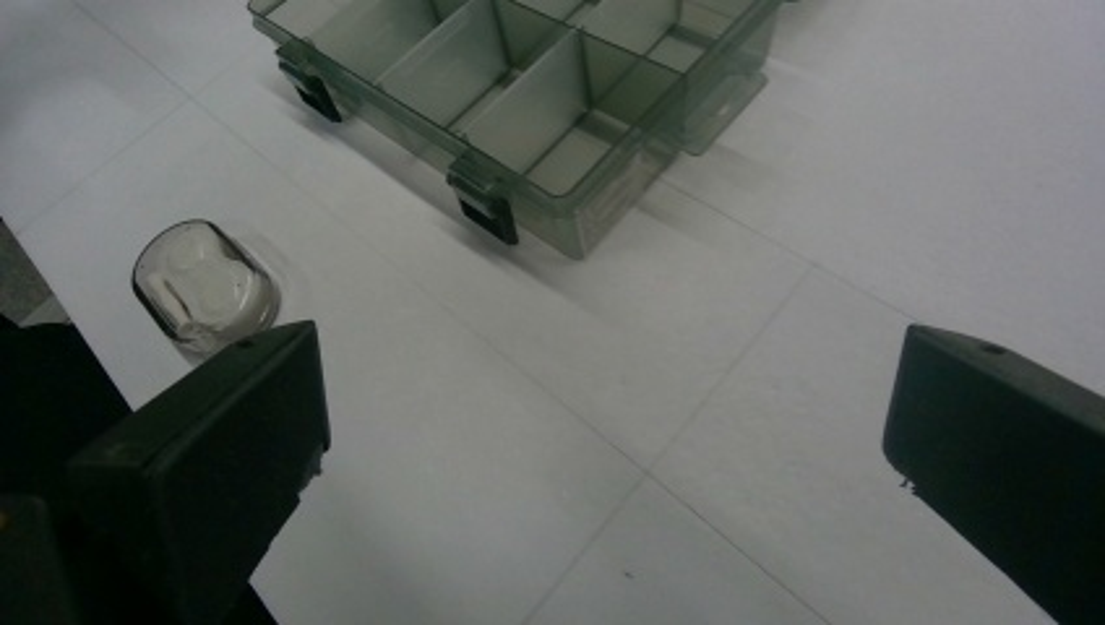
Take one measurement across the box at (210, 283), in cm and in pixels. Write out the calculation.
Real size: about 4.1 cm
Opposite edges: (164, 330), (243, 251)
Size in the image = sqrt((243 - 164)^2 + (330 - 251)^2) = 112 px
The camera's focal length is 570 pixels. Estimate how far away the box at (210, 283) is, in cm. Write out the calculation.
Depth = focal length * real size / size in the image = 570 * 4.1 / 112 = 20.9 cm
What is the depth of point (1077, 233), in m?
0.182
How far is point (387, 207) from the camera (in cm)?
24.0
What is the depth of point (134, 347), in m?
0.231
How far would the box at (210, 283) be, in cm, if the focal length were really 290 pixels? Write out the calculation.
Depth = focal length * real size / size in the image = 290 * 4.1 / 112 = 10.6 cm
